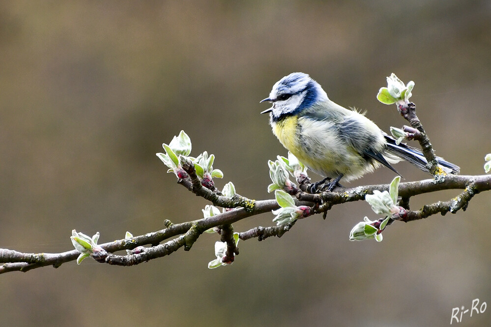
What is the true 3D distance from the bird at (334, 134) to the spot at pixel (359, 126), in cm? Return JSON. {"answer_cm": 1.4}
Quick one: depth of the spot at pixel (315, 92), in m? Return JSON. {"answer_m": 0.410}
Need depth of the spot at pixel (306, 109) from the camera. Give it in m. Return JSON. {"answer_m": 0.397}
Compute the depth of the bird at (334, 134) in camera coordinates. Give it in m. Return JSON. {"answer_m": 0.378}
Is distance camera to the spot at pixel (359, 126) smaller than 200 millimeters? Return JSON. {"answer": false}
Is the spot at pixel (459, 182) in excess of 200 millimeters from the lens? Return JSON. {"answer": true}
